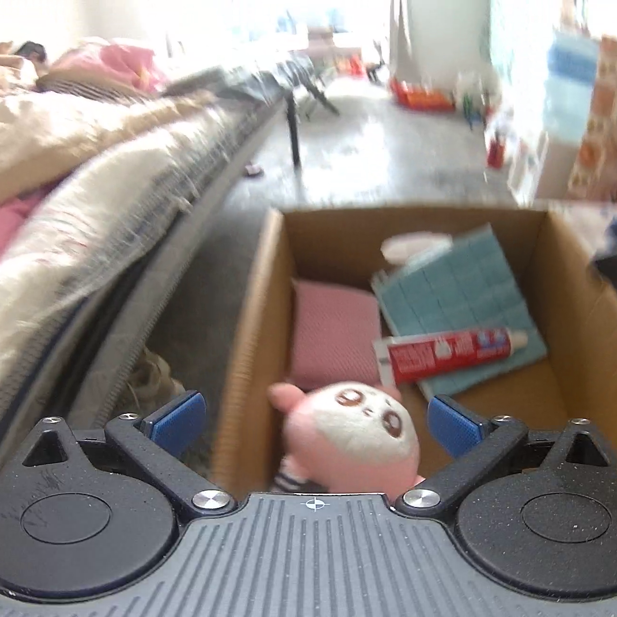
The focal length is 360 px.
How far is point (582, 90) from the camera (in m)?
0.700
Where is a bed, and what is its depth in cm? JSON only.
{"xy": [55, 214], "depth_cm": 31.3}
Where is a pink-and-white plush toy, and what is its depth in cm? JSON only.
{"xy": [354, 432], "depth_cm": 20.1}
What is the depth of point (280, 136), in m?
1.750
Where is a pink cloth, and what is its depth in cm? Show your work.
Position in the image: (335, 332)
Endpoints: (292, 334), (375, 340)
Size in the image = sqrt((375 - 292)^2 + (340 - 334)^2) = 83 px
Real size: about 7.2 cm
Depth = focal length * real size / size in the image = 360 * 7.2 / 83 = 31.2 cm
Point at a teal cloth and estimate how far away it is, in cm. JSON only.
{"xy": [453, 294], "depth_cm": 32.7}
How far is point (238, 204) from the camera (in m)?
1.303
